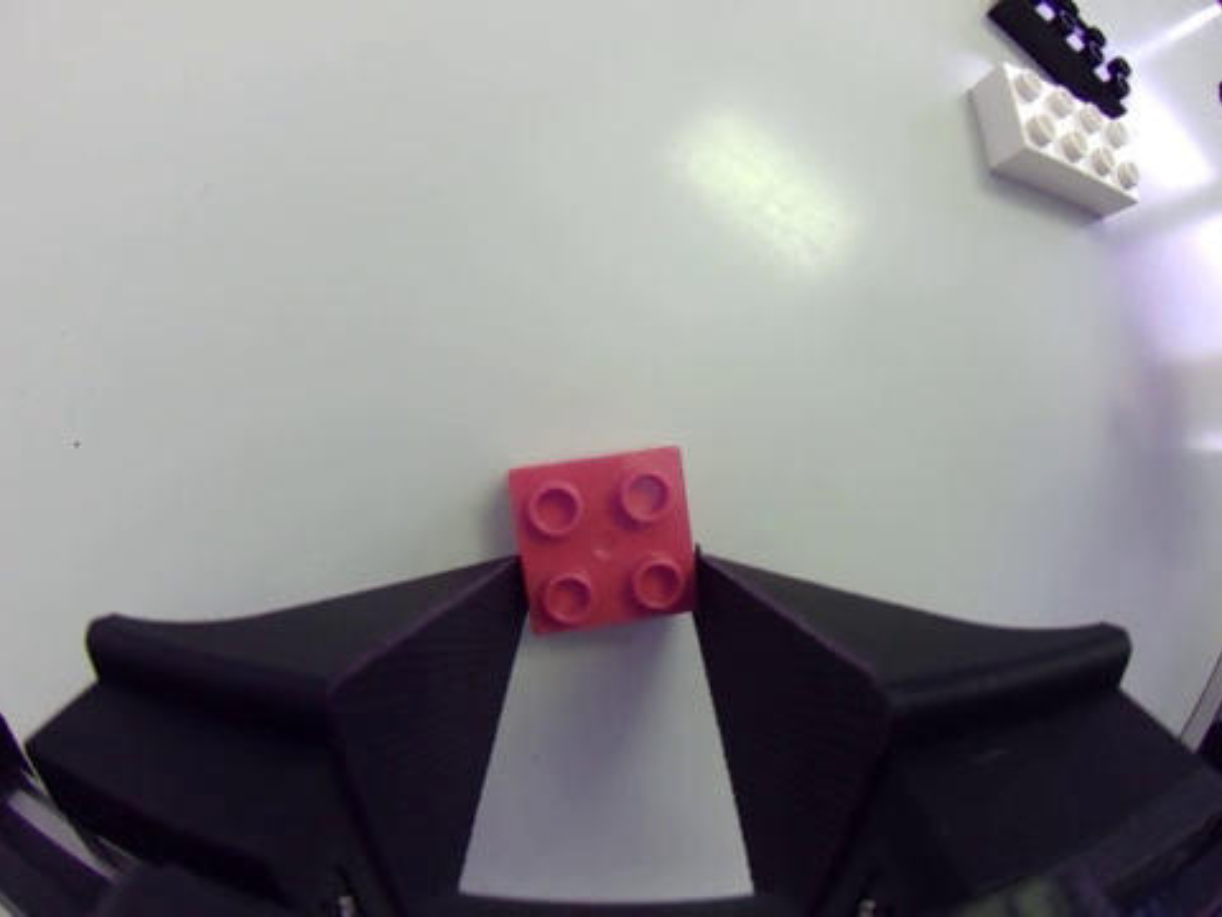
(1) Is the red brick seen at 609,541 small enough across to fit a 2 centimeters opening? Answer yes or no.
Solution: No
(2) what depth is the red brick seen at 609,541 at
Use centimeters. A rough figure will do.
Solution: I'd estimate 10 centimeters.
